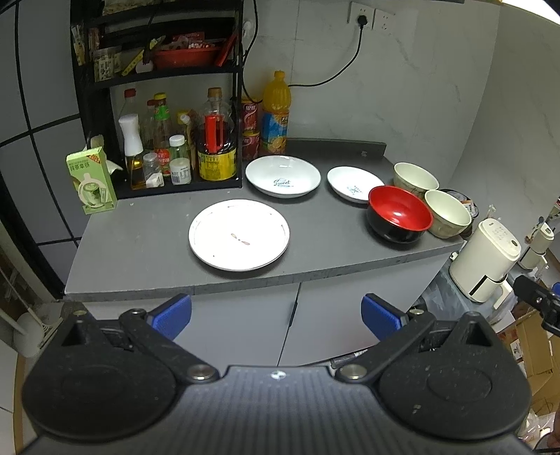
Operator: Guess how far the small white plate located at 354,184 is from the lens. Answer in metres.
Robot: 0.725 m
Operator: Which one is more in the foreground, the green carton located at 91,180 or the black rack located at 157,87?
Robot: the green carton
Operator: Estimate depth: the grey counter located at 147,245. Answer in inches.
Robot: 19.5 in
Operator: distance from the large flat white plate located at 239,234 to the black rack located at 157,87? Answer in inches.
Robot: 19.3 in
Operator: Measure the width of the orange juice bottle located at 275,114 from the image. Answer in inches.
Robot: 3.0 in
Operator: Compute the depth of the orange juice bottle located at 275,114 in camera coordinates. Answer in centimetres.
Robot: 67.2 cm
